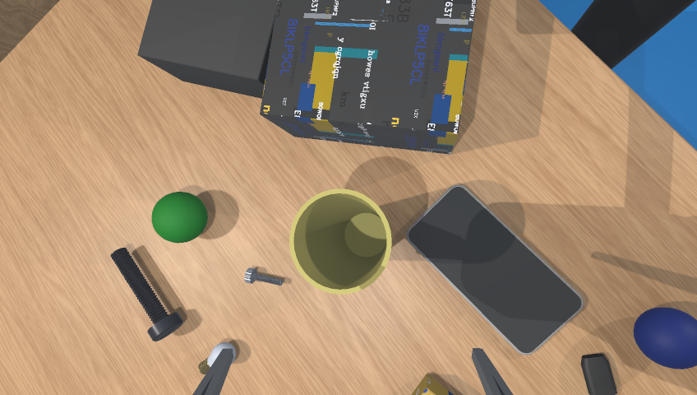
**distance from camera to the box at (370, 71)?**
10.8 in.

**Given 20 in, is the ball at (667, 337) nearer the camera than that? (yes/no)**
Yes.

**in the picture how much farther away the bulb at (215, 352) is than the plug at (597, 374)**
2.1 in.

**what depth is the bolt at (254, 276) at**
14.1 in.

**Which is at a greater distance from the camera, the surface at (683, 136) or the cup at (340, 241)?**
The surface at (683, 136).

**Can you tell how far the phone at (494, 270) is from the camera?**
12.5 in.

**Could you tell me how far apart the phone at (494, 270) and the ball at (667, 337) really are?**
4.7 in.

